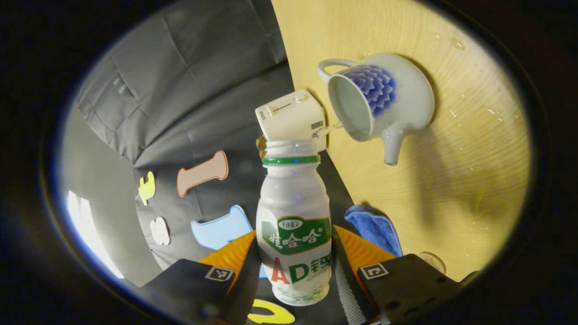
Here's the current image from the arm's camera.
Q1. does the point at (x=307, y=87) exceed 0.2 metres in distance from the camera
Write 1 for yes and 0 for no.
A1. 1

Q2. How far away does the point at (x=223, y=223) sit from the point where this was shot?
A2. Close to 0.556 metres.

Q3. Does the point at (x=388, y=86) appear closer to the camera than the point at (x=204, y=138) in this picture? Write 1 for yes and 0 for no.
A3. 1

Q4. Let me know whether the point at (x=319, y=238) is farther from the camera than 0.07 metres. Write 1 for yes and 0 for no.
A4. 1

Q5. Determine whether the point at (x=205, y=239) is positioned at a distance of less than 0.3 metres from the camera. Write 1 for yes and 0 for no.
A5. 0

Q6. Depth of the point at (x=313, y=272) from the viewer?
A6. It's roughly 0.092 metres from the lens.

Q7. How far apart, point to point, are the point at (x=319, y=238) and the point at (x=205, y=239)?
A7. Roughly 0.661 metres in a straight line.

